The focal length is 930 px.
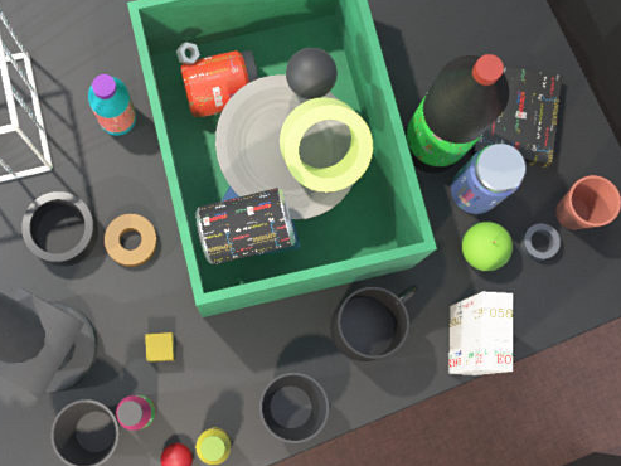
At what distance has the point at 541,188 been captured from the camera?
4.429 ft

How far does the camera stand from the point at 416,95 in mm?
1361

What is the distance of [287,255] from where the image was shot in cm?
130.4

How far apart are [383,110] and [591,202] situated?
0.342 meters

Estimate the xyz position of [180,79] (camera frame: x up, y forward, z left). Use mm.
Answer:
(222, 1337, 188)

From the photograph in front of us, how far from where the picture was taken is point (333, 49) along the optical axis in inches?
53.60

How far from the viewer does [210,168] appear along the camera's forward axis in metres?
1.317

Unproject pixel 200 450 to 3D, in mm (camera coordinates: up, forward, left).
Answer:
(-269, 1149, 136)

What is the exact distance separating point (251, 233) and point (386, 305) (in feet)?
0.864

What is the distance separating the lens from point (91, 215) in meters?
1.248

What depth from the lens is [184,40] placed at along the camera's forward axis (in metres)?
1.319

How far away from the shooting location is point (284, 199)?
3.682 feet

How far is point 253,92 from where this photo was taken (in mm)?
1217

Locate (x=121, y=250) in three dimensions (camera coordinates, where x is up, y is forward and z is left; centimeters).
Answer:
(-2.4, 127.2, 26.1)
